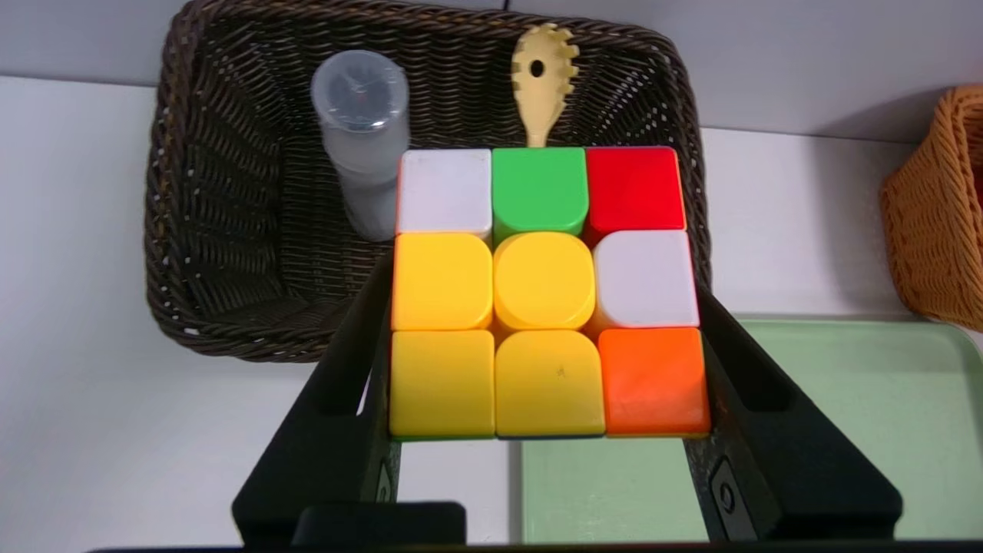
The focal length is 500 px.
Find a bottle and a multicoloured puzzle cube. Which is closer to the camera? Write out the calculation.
Bottle: at (361, 131), depth: about 20.4 cm
Multicoloured puzzle cube: at (543, 292), depth: about 9.9 cm
Depths: 9.9 < 20.4
Closer to the camera: multicoloured puzzle cube
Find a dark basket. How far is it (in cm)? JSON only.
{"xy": [214, 230], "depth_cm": 27.9}
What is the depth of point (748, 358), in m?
0.095
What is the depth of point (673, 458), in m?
0.355
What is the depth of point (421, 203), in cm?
10.5
